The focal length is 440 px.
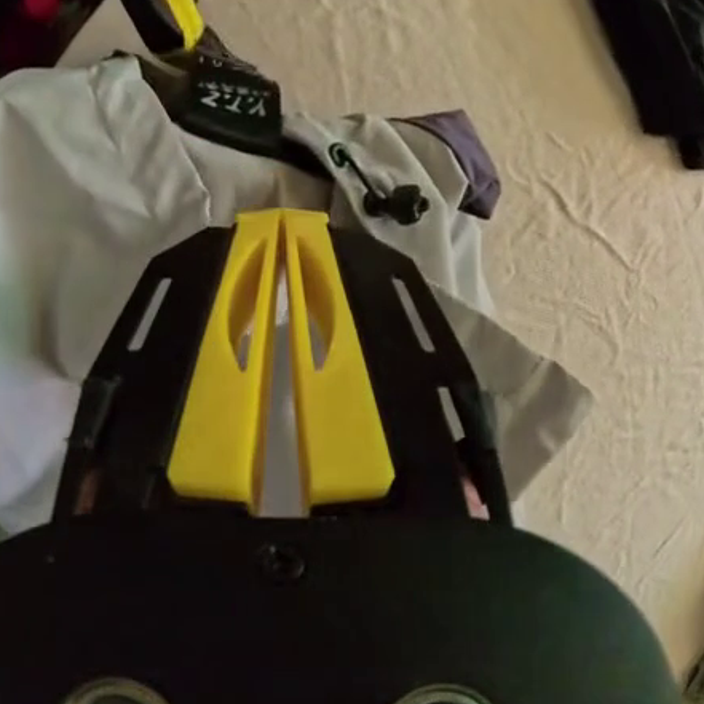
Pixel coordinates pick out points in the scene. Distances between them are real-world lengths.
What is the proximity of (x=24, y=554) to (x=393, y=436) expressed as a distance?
2.23 inches

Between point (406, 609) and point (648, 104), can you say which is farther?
point (648, 104)

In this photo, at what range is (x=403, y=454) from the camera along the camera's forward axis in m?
0.07

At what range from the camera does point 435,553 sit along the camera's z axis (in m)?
0.06

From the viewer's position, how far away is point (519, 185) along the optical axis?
31.8 centimetres

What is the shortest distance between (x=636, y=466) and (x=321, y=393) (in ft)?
1.31

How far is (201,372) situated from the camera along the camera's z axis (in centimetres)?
7.6

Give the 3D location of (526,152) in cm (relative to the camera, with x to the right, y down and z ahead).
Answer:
(14.3, -14.7, 31.7)

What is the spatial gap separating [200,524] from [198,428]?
0.73 inches

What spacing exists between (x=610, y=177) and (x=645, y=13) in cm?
17.1

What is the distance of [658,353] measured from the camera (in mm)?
360

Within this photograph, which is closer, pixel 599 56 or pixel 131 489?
pixel 131 489

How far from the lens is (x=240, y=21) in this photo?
10.28 inches

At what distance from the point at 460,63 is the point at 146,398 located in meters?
0.35

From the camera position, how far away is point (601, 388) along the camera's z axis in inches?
13.66

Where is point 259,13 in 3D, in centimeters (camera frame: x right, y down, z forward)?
(-6.4, -25.1, 26.3)

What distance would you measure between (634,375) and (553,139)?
0.690 ft

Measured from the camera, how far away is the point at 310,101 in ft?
0.92

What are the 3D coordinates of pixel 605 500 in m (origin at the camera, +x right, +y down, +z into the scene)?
(0.220, 0.139, 0.360)

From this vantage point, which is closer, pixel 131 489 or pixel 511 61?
pixel 131 489

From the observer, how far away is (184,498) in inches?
2.54
